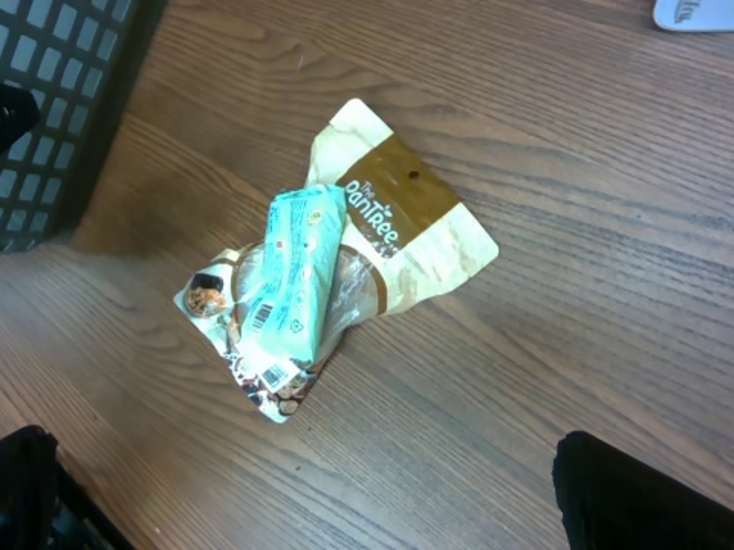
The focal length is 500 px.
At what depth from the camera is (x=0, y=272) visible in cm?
54.8

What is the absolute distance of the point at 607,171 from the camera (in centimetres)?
32.7

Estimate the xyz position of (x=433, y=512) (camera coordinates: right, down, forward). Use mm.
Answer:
(46, 169, 358)

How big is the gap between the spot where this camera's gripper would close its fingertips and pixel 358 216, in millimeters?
257

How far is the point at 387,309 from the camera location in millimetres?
349

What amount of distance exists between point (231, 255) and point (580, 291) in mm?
252

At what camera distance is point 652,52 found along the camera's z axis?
32.0 centimetres

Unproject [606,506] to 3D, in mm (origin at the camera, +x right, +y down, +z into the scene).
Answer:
(38, 37, 84)

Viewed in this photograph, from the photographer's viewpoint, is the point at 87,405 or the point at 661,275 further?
the point at 87,405

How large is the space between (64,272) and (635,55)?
54.3 centimetres

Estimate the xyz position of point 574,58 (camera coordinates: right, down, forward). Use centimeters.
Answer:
(13.4, -14.1, 33.6)

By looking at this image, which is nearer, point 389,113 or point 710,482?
point 710,482

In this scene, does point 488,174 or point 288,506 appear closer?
point 488,174

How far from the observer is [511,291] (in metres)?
0.345

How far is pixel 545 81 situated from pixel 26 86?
0.400m

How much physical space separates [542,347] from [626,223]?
93 mm

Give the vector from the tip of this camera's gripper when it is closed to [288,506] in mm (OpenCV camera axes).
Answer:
(-55, 155, 306)

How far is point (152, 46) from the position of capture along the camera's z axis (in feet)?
1.542

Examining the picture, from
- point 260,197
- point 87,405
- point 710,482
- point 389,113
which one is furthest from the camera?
point 87,405

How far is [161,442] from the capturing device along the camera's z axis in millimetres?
450

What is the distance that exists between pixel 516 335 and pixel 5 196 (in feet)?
1.437

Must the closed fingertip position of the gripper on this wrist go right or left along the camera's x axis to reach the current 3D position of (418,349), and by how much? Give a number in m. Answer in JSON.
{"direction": "right", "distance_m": 0.046}

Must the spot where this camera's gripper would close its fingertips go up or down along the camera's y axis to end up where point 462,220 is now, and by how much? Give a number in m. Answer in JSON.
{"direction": "up", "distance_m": 0.071}

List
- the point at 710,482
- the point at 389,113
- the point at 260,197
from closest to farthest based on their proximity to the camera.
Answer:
the point at 710,482, the point at 389,113, the point at 260,197

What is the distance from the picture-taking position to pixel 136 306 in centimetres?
46.7

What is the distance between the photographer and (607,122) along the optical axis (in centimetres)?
32.8

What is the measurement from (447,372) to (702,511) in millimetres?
292
